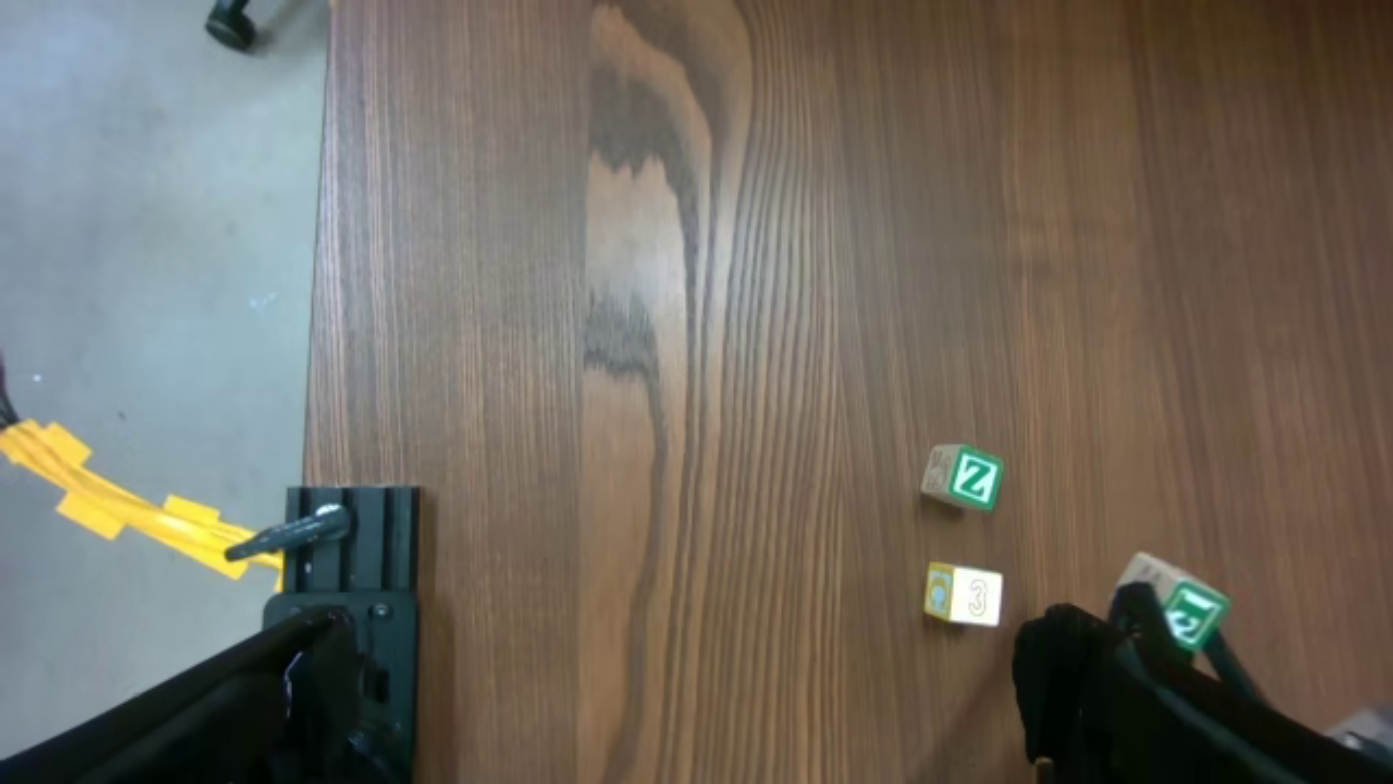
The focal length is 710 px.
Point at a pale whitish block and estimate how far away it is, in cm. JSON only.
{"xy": [965, 589], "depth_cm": 39.2}
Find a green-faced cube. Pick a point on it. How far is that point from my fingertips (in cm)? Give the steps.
Where the fingertips would meet: at (690, 643), depth ~ 9.5 cm
Green-faced cube: at (965, 471), depth ~ 39.9 cm
Forward = object depth - fingertip depth = 39.9 - 9.5 = 30.4 cm
Right of the fingertips ~ 15.2 cm
Down from the fingertips ~ 1.0 cm
Distance = sqrt(forward**2 + right**2 + down**2) = sqrt(30.4**2 + 15.2**2 + 1.0**2) = 34.0 cm
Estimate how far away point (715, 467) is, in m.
0.41
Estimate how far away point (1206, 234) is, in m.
0.49
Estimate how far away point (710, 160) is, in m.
0.43
